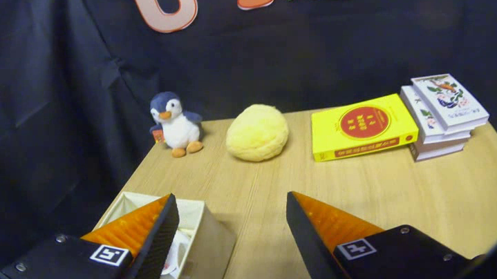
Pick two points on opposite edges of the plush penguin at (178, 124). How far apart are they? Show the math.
Actual size ≈ 14.2 cm
Endpoints: (155, 124), (199, 124)
Size in pixels = 199 − 155 = 44 px
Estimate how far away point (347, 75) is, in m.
0.691
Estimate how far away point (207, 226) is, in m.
0.291
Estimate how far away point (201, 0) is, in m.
0.708
